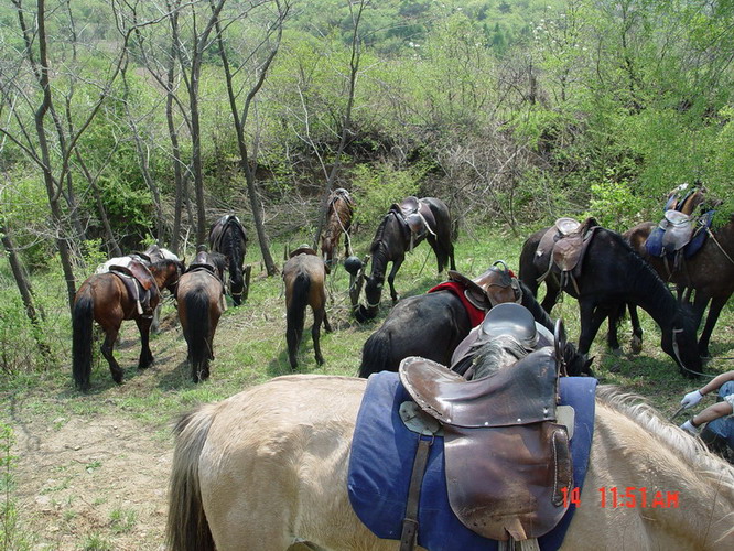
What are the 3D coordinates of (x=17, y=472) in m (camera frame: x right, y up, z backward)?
(-3.15, -1.77, -5.27)

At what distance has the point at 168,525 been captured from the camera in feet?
9.24

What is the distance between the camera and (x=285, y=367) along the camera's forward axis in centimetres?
815

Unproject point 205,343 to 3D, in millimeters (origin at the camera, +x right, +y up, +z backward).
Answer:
(-2140, -898, -7770)

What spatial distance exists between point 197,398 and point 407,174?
9814 millimetres

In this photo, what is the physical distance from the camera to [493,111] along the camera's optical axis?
16312 mm

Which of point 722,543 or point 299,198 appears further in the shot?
point 299,198

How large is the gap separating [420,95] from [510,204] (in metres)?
4.49

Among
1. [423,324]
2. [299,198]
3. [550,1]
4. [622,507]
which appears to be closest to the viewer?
[622,507]

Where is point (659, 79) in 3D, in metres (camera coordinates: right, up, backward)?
(3.17, 2.12, -6.35)

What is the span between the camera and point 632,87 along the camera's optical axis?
11.5m

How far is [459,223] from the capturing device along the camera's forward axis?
1519cm

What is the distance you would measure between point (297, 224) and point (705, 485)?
15135mm

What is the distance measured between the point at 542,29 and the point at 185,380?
14.7 meters

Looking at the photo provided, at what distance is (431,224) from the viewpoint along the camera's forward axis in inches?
438

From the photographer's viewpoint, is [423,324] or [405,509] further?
[423,324]

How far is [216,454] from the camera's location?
261cm

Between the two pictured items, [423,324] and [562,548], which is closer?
[562,548]

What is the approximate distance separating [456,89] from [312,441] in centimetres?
1533

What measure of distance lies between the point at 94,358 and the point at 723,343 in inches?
342

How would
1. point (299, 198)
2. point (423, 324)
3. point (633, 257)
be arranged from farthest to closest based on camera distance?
point (299, 198)
point (633, 257)
point (423, 324)

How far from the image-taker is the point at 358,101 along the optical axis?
58.2 ft

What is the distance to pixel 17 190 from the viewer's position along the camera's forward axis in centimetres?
1039
